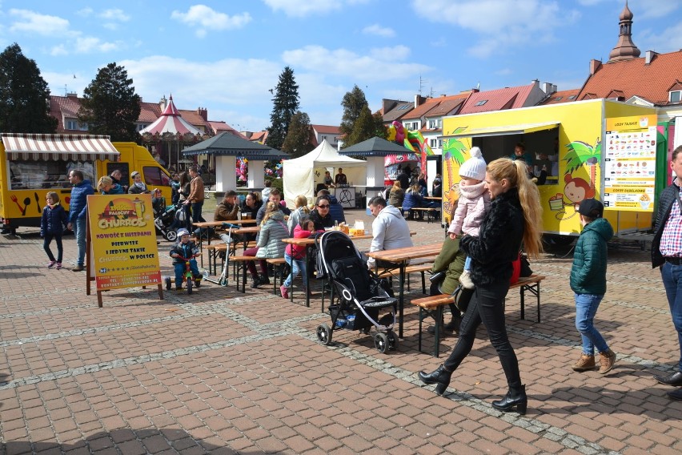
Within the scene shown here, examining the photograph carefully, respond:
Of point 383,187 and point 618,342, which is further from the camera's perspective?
point 383,187

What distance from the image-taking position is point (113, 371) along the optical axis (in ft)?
16.3

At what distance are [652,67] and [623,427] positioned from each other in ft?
185

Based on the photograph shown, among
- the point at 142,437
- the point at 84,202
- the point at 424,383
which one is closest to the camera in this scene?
the point at 142,437

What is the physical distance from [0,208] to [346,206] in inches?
548

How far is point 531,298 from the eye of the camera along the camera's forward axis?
24.7 feet

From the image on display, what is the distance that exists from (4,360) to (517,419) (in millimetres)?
4692

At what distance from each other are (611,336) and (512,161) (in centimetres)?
302

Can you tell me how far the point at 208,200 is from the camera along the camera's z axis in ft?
96.3

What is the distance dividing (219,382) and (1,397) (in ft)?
5.64

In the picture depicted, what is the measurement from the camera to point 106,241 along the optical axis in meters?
7.63

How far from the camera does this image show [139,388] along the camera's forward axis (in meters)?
4.56

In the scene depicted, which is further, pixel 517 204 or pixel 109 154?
pixel 109 154

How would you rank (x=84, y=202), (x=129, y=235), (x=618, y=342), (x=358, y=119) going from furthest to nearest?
(x=358, y=119), (x=84, y=202), (x=129, y=235), (x=618, y=342)

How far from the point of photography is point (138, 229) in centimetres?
786

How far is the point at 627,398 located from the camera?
424 centimetres

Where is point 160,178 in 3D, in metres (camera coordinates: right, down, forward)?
(-5.70, -1.56, 17.33)

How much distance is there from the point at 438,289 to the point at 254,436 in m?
2.93

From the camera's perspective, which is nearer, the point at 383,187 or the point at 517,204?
the point at 517,204

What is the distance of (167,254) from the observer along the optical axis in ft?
39.7

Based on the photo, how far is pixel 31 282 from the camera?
909cm

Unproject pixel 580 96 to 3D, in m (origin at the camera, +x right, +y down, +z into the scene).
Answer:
(23.56, -12.86, 53.88)

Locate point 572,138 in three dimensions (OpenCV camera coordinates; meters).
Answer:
(4.39, -1.68, 10.40)
